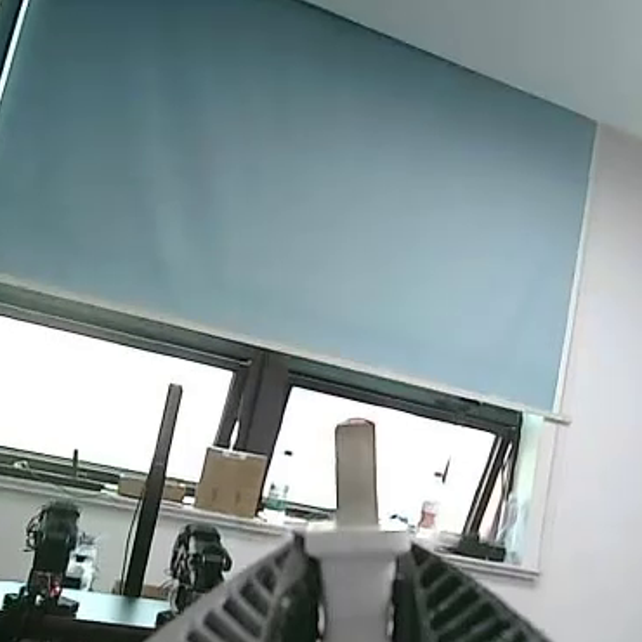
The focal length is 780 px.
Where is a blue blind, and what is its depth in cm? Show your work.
Position in the image: (275, 226)
Edges: (4, 102), (579, 242)
Apparent span = sqrt((579 - 4)^2 + (242 - 102)^2) = 592 px
Actual span ≈ 170.7 cm
Distance from the camera = focal length * actual span / apparent span = 780 * 170.7 / 592 = 224.9 cm
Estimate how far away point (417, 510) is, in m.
2.533
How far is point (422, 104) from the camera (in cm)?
237.0
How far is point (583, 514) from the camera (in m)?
2.631
